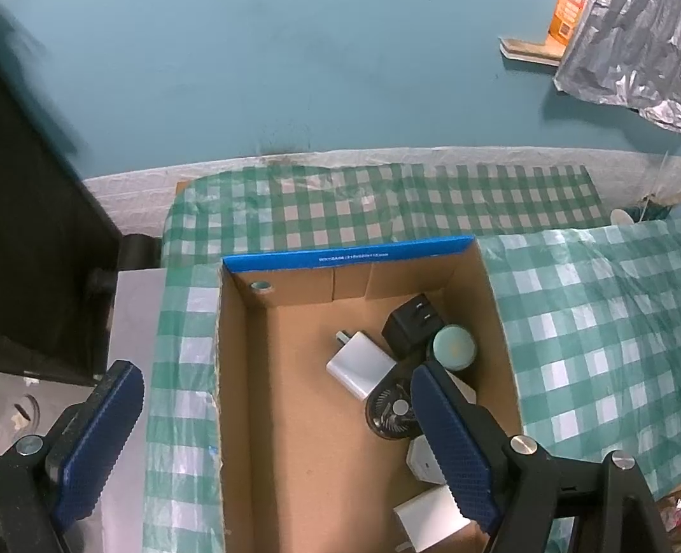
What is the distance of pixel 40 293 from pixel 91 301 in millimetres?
226

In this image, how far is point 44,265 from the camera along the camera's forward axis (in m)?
0.679

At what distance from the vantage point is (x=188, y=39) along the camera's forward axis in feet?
1.845

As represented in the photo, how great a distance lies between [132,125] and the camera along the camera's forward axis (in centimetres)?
71.9

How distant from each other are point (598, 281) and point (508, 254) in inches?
5.74

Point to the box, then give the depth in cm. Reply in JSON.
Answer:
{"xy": [310, 466], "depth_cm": 34.4}

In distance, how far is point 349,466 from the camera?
0.346m

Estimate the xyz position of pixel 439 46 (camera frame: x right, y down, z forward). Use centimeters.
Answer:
(20.7, -43.3, 64.1)

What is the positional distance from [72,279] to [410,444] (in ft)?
2.835

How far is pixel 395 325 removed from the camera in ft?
1.157

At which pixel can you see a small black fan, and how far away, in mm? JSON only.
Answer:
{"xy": [389, 412], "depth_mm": 345}

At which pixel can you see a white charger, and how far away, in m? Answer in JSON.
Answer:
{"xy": [361, 364], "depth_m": 0.366}

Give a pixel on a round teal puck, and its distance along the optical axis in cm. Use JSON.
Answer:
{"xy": [453, 346], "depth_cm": 33.8}

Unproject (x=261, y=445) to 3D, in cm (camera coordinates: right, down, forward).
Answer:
(-7.1, 16.5, 34.9)

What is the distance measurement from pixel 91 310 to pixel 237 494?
2.765 ft

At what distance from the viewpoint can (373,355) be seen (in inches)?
14.56

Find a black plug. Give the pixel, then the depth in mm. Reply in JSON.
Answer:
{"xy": [415, 322], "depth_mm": 345}

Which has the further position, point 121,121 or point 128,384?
point 121,121

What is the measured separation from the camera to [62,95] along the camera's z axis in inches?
23.43

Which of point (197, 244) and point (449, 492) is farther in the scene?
point (197, 244)

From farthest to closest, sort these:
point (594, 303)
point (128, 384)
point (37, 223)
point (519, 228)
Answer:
point (519, 228) > point (37, 223) > point (594, 303) > point (128, 384)

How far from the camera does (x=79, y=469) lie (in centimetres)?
6.4
